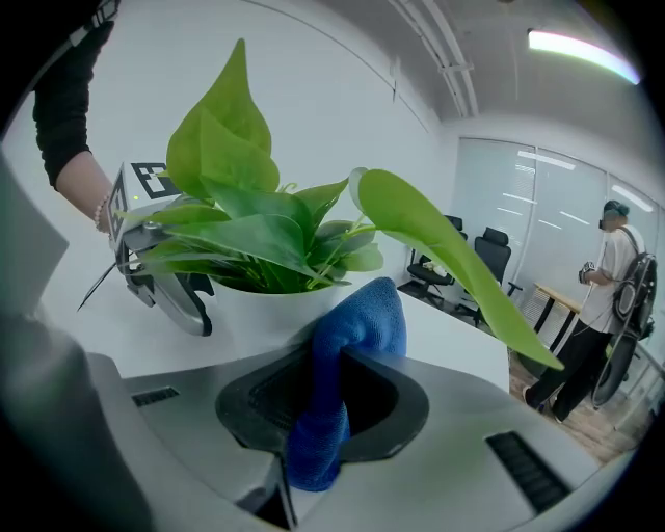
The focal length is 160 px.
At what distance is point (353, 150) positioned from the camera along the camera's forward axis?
89.3 centimetres

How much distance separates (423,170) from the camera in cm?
153.7

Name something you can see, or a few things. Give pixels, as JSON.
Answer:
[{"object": "long leaf", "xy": [447, 250]}]

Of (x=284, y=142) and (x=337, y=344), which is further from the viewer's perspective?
(x=284, y=142)

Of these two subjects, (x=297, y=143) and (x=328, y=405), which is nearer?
(x=328, y=405)

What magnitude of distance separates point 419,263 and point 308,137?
1.88m

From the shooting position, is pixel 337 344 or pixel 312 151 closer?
pixel 337 344

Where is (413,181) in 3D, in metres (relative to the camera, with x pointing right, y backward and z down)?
(0.872, -1.451, -0.928)

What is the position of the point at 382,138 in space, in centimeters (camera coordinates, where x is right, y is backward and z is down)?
(40.6, -100.6, -102.1)

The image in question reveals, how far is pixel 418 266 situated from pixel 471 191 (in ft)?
4.12

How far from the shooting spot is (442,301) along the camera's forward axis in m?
1.88

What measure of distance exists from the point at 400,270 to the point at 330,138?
166.9 cm

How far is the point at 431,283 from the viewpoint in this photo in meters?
1.54

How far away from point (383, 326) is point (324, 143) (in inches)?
39.62

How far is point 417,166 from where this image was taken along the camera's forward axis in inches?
56.09

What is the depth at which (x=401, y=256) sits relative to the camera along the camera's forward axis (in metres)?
1.82

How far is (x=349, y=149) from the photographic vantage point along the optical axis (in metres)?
0.87

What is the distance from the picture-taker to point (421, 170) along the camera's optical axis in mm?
1504
